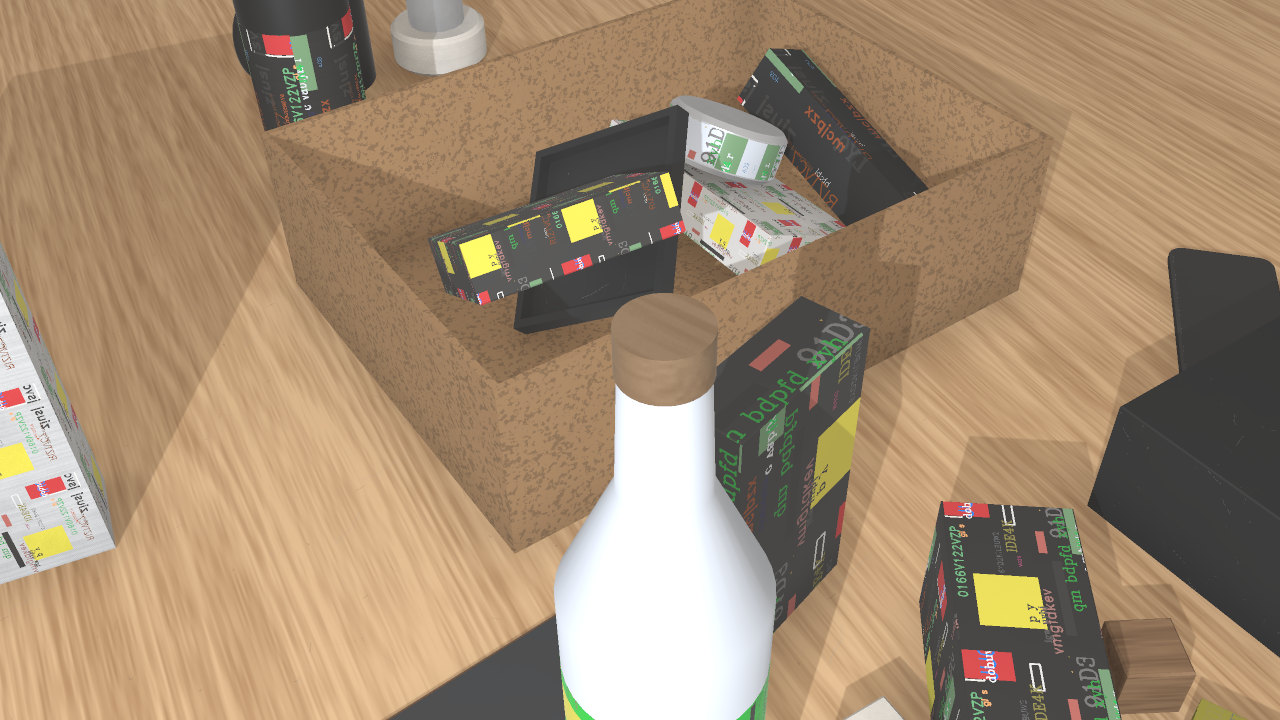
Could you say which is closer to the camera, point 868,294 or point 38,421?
point 38,421

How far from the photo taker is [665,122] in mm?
772

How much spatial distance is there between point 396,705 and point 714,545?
0.927 ft

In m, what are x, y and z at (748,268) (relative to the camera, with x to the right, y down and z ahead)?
(0.070, -0.059, 0.787)

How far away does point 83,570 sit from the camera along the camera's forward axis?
666 millimetres

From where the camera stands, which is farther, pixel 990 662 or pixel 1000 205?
pixel 1000 205

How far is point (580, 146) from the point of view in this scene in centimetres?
81.3

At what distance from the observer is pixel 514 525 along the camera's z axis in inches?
25.85

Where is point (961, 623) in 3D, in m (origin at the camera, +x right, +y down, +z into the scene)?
(0.141, 0.115, 0.535)

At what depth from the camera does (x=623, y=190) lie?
26.26 inches

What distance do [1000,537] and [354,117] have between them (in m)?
0.49

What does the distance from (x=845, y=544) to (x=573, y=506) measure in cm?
15.1

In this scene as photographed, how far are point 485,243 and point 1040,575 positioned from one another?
0.32 metres

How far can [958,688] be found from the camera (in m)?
0.52

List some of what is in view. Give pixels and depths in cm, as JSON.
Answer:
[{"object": "box", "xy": [556, 236], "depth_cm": 65.7}, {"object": "can", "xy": [731, 141], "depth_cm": 80.6}]

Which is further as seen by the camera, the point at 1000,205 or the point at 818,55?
the point at 818,55

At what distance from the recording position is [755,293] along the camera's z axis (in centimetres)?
67.0

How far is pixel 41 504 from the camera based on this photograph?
63.8 centimetres
